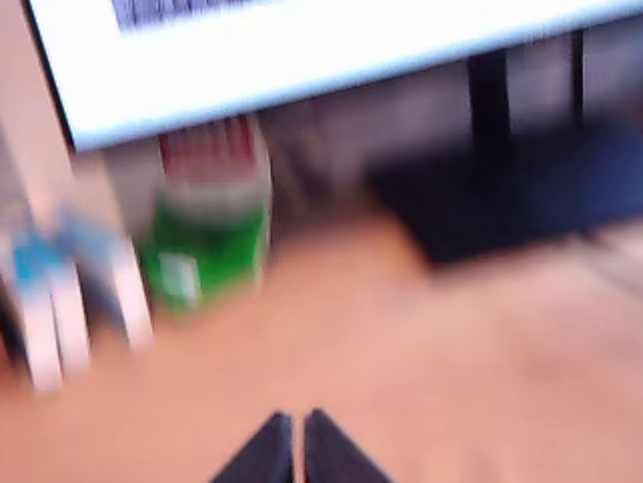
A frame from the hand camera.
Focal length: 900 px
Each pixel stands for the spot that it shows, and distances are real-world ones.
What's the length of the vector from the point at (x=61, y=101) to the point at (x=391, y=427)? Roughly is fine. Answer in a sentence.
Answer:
The actual distance between the point at (x=61, y=101) and the point at (x=391, y=427) is close to 9 inches.
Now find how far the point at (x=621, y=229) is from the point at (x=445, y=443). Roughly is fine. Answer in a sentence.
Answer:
A string stretched from the point at (x=445, y=443) to the point at (x=621, y=229) would measure 8 inches.
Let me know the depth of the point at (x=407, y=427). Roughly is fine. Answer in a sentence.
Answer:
The distance between the lens and the point at (x=407, y=427) is 16 inches.
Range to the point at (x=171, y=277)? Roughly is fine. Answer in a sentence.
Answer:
The camera is separated from the point at (x=171, y=277) by 22 inches.
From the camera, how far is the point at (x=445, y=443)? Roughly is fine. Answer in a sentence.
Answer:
Seen from the camera, the point at (x=445, y=443) lies at a depth of 16 inches.
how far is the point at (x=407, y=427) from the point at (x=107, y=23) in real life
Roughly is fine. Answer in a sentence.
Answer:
Between the point at (x=107, y=23) and the point at (x=407, y=427), the distance is 10 inches.
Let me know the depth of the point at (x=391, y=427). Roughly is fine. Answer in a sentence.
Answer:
The point at (x=391, y=427) has a depth from the camera of 16 inches.
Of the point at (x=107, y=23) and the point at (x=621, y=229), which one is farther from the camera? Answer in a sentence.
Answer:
Seen from the camera, of the point at (x=621, y=229) and the point at (x=107, y=23) the further one is the point at (x=621, y=229).
